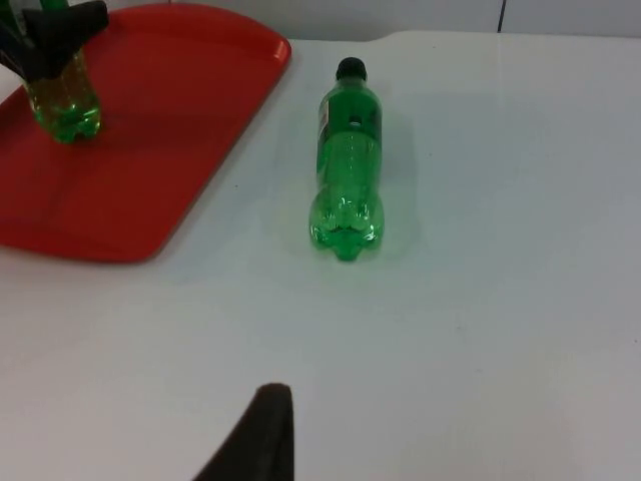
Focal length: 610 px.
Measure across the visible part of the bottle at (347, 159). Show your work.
True span ≈ 5.7 cm
Endpoints: (316, 159), (380, 159)
Span in pixels = 380 - 316 = 64 px
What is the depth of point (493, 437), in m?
0.40
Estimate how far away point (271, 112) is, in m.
0.64
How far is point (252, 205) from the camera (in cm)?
55.4
